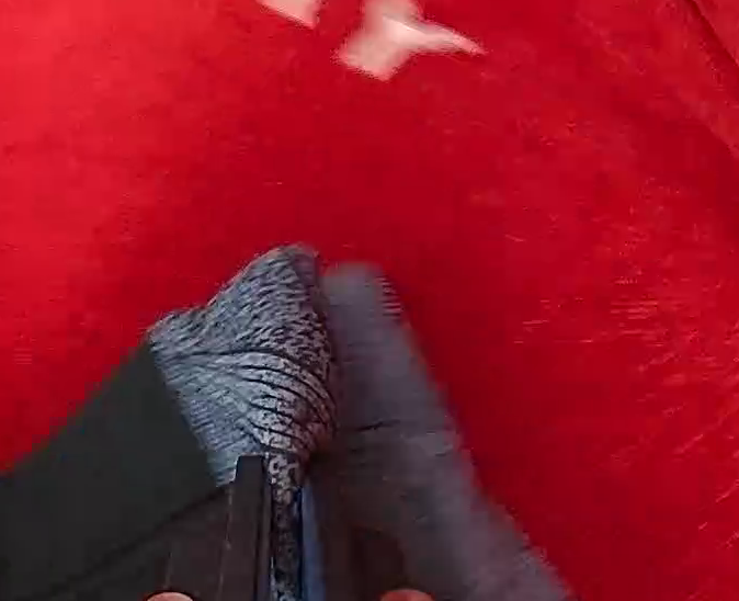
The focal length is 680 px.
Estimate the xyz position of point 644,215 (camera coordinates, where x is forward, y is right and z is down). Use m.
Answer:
(0.156, 0.068, -0.021)

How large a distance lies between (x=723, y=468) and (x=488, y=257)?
0.079m

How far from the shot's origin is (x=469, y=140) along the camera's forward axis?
0.556 ft

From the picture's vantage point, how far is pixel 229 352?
5.48 inches

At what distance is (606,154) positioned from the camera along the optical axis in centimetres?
16.0

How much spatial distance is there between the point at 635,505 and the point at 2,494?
17.1 cm

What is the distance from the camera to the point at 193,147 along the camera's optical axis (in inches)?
7.40

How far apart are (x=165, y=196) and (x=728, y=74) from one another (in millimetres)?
159

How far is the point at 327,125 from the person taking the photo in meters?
0.180

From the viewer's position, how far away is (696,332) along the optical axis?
150mm

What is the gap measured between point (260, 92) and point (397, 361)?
0.089 metres

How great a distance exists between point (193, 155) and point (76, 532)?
11.1 centimetres

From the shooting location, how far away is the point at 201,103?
0.189 m

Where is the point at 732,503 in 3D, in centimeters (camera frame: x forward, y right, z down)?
(14.1, 9.0, 4.8)

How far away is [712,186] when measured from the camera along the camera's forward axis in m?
0.151

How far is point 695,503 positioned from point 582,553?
0.030 metres

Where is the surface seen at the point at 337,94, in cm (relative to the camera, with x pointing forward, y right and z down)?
(18.0, -0.8, -5.7)

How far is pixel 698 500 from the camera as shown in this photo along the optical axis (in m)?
0.144
